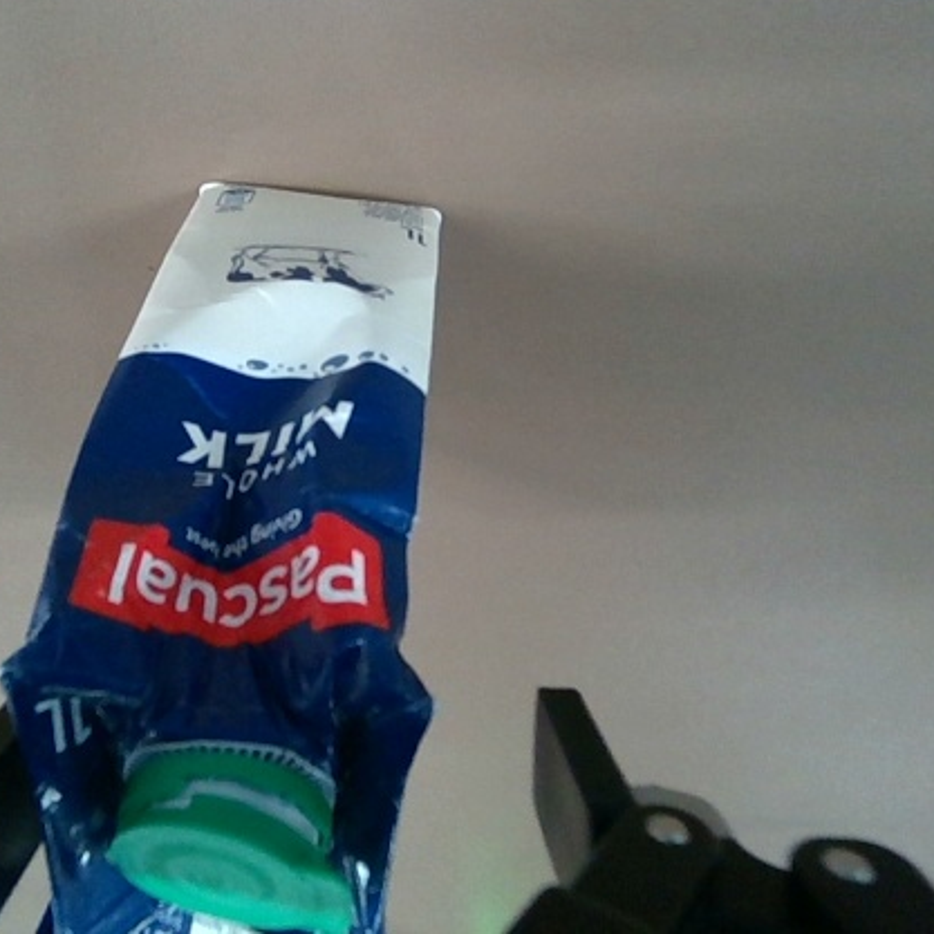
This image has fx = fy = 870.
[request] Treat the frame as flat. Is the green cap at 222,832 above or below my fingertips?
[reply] In the frame, the green cap at 222,832 is below the fingertips.
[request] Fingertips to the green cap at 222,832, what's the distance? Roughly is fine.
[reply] Something like 5 cm.
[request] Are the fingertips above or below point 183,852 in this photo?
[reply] In the photo, the fingertips are above point 183,852.
